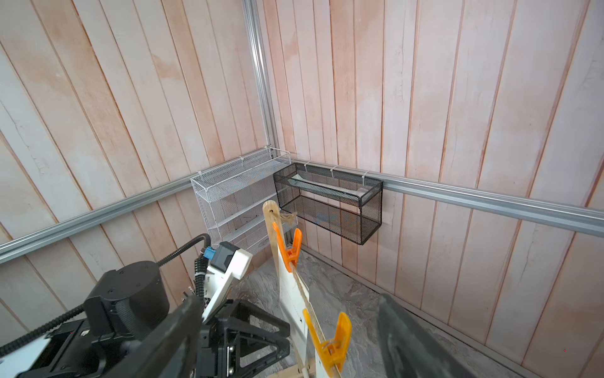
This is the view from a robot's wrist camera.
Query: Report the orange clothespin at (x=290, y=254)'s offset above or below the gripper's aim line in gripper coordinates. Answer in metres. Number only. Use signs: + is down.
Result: 0.11
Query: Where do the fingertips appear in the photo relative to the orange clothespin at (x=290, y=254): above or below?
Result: below
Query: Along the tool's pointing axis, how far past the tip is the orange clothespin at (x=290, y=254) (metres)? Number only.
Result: 0.15
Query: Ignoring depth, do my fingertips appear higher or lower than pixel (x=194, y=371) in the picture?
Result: higher
